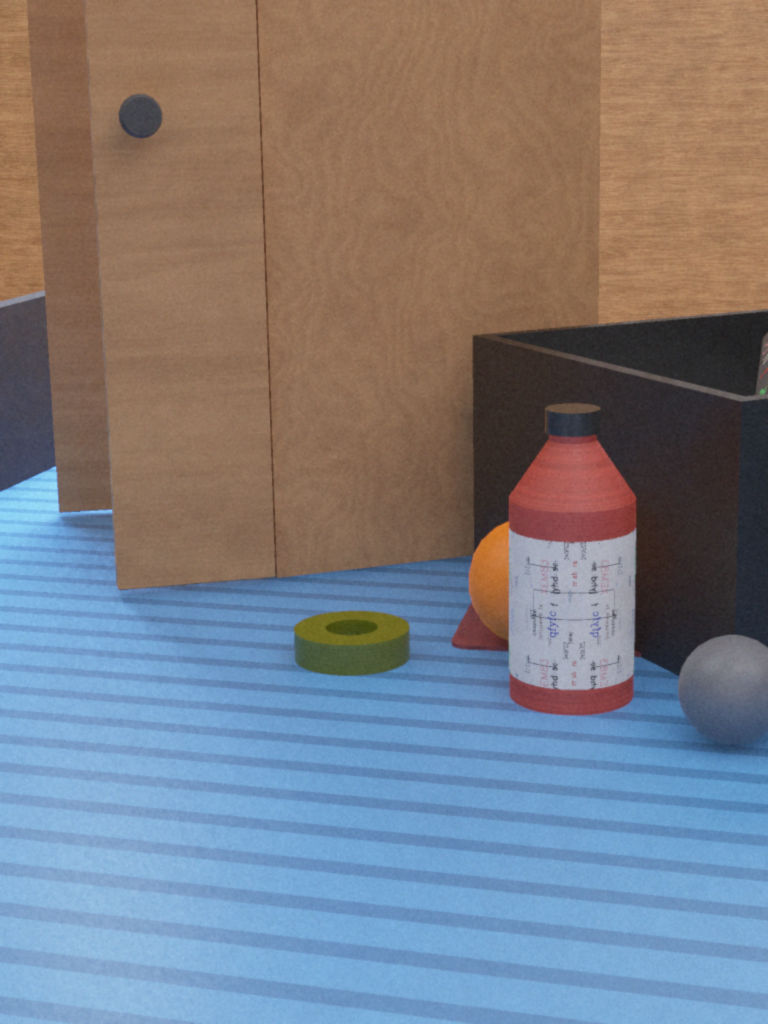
- how much further is pixel x=468, y=509 than the ball at x=726, y=689 from the cam
Round it.
- 39 cm
- Distance between the ball at x=726, y=689 and the bottle at x=572, y=574 please
Round it.
- 11 cm
- How distant is pixel x=405, y=944 from pixel x=678, y=305? Round it.
- 408 cm
- how about pixel x=662, y=590, is it farther than 70 cm from the camera
- yep
- Am I right that pixel x=678, y=305 is closer to the camera than the bottle at x=572, y=574, or not?
- nope
- Depth to pixel x=405, y=944, please. Round it.
- 73 cm
